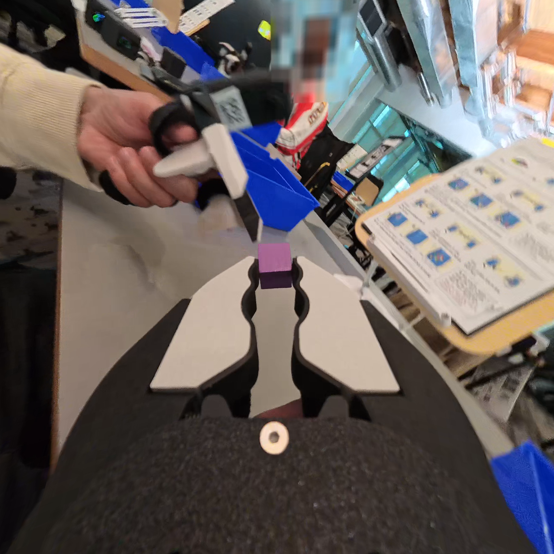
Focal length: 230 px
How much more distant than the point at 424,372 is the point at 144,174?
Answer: 14 centimetres
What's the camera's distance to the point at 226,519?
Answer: 4 centimetres
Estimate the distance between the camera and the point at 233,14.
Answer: 290 centimetres
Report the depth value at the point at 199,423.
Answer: 5 centimetres
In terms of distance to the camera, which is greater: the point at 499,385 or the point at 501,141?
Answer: the point at 501,141
